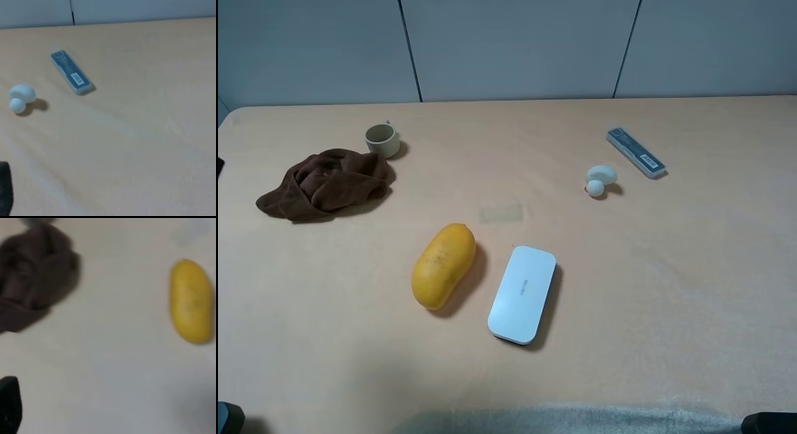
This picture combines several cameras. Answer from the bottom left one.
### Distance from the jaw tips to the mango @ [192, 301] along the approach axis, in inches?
9.2 inches

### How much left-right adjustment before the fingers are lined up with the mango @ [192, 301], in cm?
10.8 centimeters right

